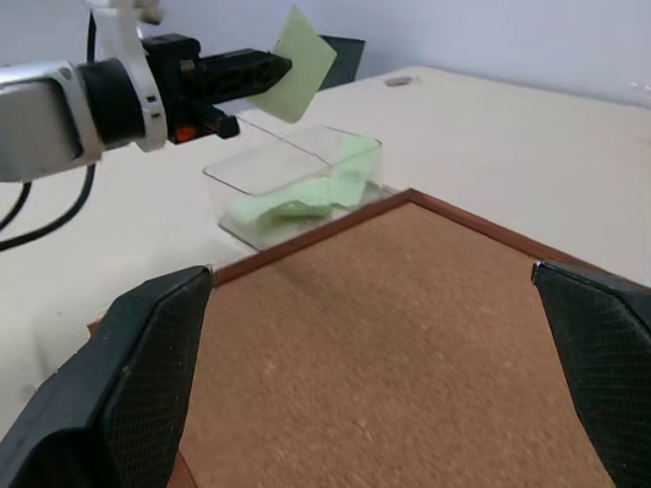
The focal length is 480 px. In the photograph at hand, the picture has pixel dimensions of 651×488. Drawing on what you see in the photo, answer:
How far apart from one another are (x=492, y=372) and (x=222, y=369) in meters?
0.148

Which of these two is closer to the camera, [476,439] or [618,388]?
[618,388]

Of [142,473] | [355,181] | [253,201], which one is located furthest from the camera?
[355,181]

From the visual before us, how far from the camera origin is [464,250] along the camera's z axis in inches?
13.96

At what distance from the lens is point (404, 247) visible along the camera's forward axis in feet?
1.197

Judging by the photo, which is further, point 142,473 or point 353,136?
point 353,136

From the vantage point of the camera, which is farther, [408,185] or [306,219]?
[408,185]

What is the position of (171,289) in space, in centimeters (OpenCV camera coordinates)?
(-2.6, 0.8, 8.2)

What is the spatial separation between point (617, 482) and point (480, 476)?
5.73 inches

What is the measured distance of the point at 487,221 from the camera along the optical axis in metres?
0.380

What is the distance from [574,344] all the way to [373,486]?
0.149 metres

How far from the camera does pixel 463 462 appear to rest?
0.211 metres

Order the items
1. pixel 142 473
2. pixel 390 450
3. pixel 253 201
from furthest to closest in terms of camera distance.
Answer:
pixel 253 201
pixel 390 450
pixel 142 473

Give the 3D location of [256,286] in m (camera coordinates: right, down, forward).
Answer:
(-0.049, 0.030, 0.342)

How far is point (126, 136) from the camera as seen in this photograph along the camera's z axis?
10.65 inches

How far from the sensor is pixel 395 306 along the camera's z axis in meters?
0.306

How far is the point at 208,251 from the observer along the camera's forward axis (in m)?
0.402

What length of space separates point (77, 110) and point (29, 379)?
0.544ft

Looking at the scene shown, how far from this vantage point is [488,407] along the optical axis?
0.234 m

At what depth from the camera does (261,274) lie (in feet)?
1.166

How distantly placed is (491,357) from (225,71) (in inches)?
8.84

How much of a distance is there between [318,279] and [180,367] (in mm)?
261

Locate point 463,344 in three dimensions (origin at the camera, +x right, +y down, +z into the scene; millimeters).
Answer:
(77, 56, 272)
